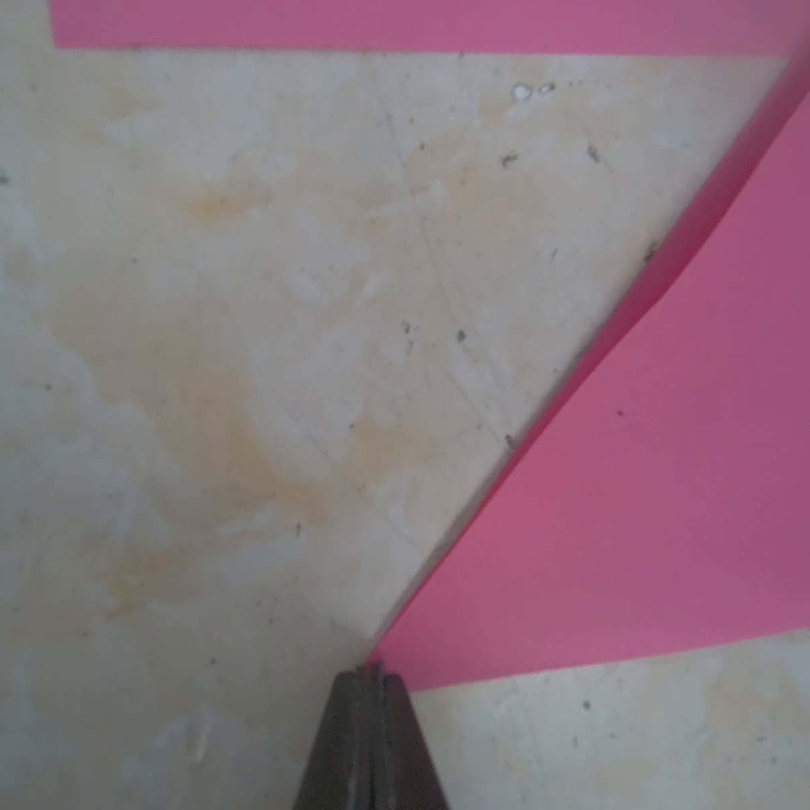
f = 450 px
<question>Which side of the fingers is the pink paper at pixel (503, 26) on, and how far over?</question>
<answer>3.3 centimetres right</answer>
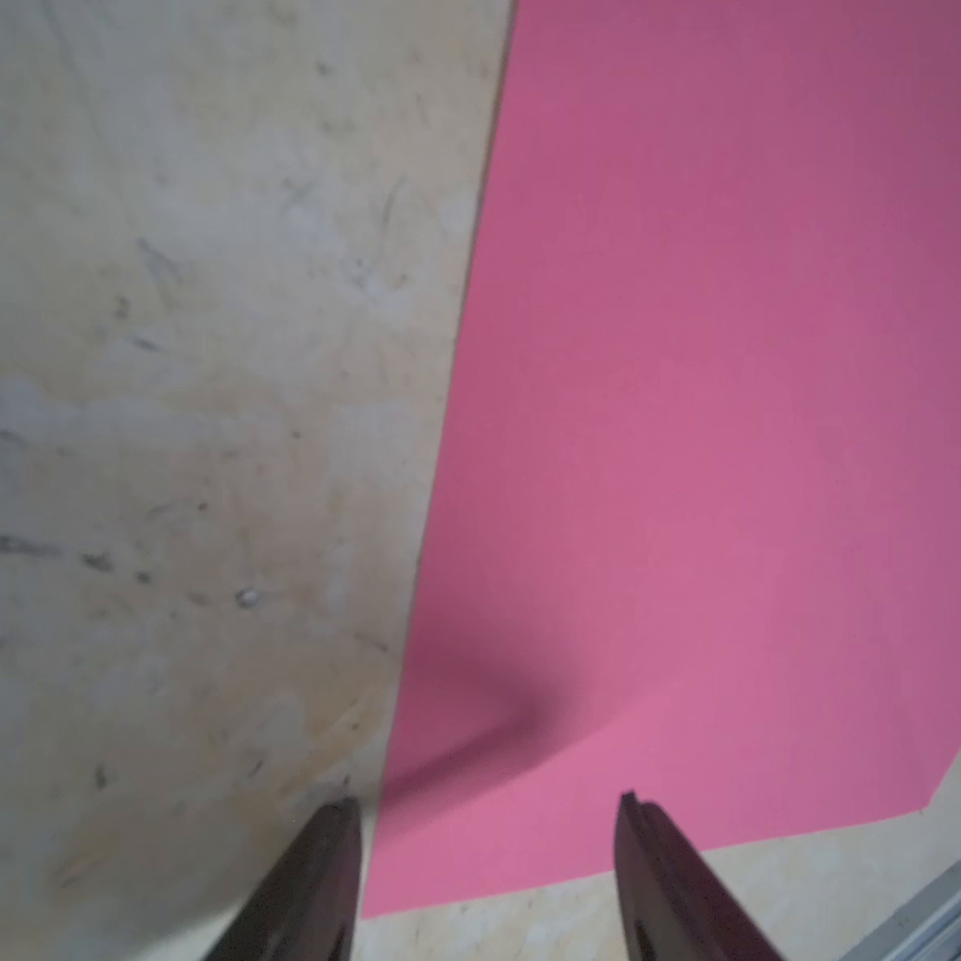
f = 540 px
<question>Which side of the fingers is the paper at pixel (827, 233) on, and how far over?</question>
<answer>6.4 centimetres right</answer>
